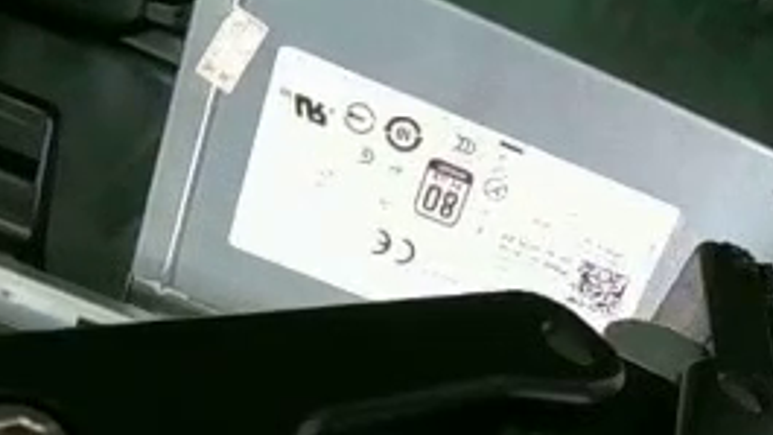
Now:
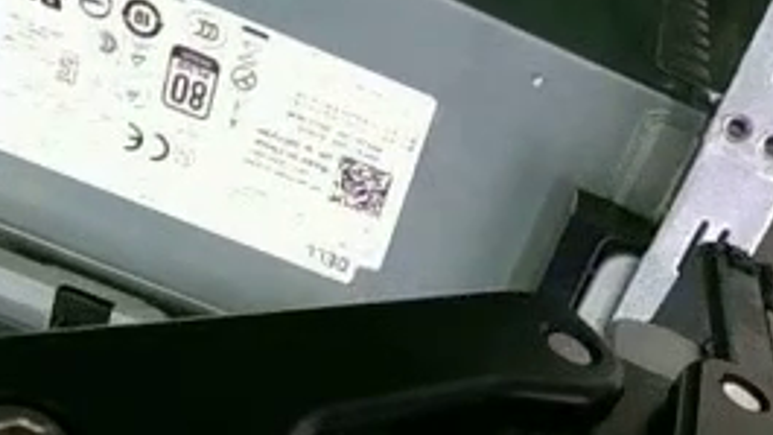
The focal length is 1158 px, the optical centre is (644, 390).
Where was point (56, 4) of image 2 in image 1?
[322, 120]
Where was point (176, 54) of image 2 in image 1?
[432, 166]
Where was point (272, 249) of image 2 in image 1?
hidden
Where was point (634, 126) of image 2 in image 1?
out of view
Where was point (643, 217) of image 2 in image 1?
out of view
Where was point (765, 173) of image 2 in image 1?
out of view
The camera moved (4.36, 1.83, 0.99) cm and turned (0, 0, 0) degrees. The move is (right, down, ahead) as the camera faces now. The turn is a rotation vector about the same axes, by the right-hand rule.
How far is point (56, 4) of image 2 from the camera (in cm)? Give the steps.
Same point in image 1: (322, 120)
Lens distortion: small
Corrected for the turn = (322, 120) rotated by (0, 0, 0) degrees = (322, 120)
Shift in x = 322 - 56 = 266 px
Pixels from centre = 322 - 644 = -322 px
Depth = (focal length × move right - pixels from centre × move ahead) / shift = (1158 × 4.36 - (-322) × 0.99) / 266 = (5048.88 - (-318.78)) / 266 = 5367.66 / 266 = 20.2 cm
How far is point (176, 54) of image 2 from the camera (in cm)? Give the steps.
Same point in image 1: (432, 166)
Lens distortion: small
Corrected for the turn = (432, 166) rotated by (0, 0, 0) degrees = (432, 166)
Shift in x = 432 - 176 = 256 px
Pixels from centre = 432 - 644 = -212 px
Depth = (focal length × move right - pixels from centre × move ahead) / shift = (1158 × 4.36 - (-212) × 0.99) / 256 = (5048.88 - (-209.88)) / 256 = 5258.76 / 256 = 20.5 cm
